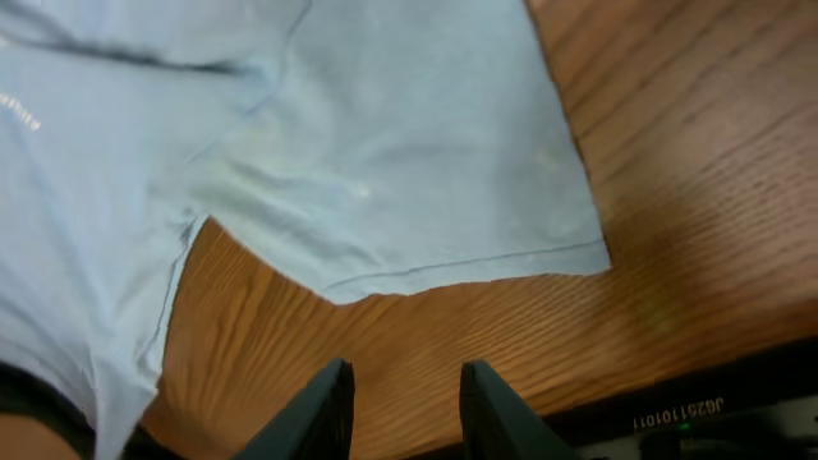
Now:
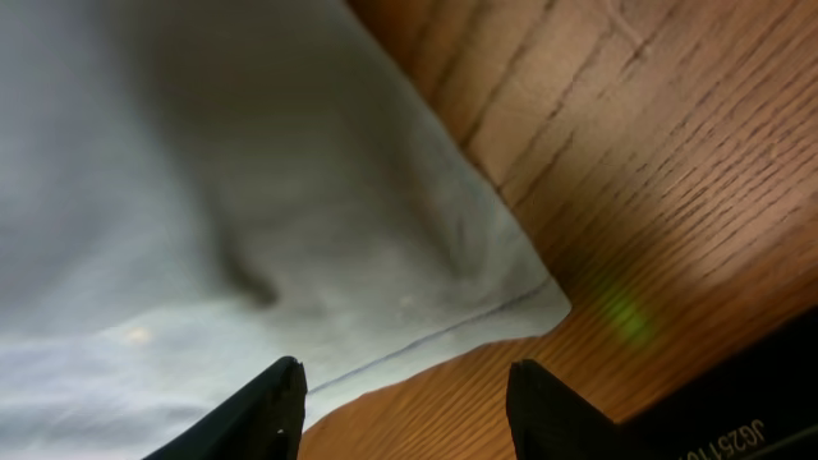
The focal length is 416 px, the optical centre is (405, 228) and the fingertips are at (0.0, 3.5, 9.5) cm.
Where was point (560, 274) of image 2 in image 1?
[610, 241]
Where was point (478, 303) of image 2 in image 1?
[555, 240]
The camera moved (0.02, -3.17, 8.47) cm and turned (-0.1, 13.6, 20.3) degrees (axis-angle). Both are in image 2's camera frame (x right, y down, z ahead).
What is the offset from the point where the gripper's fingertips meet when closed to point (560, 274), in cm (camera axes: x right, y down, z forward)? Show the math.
Match in image 1: (610, 241)
Lens distortion: small
Without the rotation = (610, 241) rotated by (0.1, -13.6, -20.3) degrees = (493, 190)
Shift in y = 190 − 274 = -84 px
Pixels from centre = 190 − 228 = -38 px
Depth = (focal length × move down − pixels from centre × move ahead) ÷ shift = (416 × (-3.17) − (-38) × 8.47) ÷ (-84) = (-1318.72 − (-321.86)) ÷ (-84) = -996.86 ÷ (-84) = 11.9 cm
Right of the camera = (x − centre x) × depth ÷ focal length = (560 − 405) × 11.9 ÷ 416 = 4.4 cm
Down from the camera = (y − centre y) × depth ÷ focal length = (274 − 228) × 11.9 ÷ 416 = 1.3 cm
Offset = (right, down, depth) − fingertips = (4.4, 1.3, 11.9) − (0.0, 3.5, 9.5) = (4.4, -2.2, 2.4) cm
Would the fingertips close on that exact spot? no
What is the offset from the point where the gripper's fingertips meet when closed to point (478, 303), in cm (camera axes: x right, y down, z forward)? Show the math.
Match in image 1: (555, 240)
Lens distortion: small
Without the rotation = (555, 240) rotated by (0.1, -13.6, -20.3) degrees = (447, 205)
Shift in y = 205 − 303 = -98 px
Pixels from centre = 205 − 228 = -23 px
Depth = (focal length × move down − pixels from centre × move ahead) ÷ shift = (416 × (-3.17) − (-23) × 8.47) ÷ (-98) = (-1318.72 − (-194.81)) ÷ (-98) = -1123.91 ÷ (-98) = 11.5 cm
Right of the camera = (x − centre x) × depth ÷ focal length = (478 − 405) × 11.5 ÷ 416 = 2.0 cm
Down from the camera = (y − centre y) × depth ÷ focal length = (303 − 228) × 11.5 ÷ 416 = 2.1 cm
Offset = (right, down, depth) − fingertips = (2.0, 2.1, 11.5) − (0.0, 3.5, 9.5) = (2.0, -1.4, 2.0) cm
Would the fingertips close on that exact spot? no
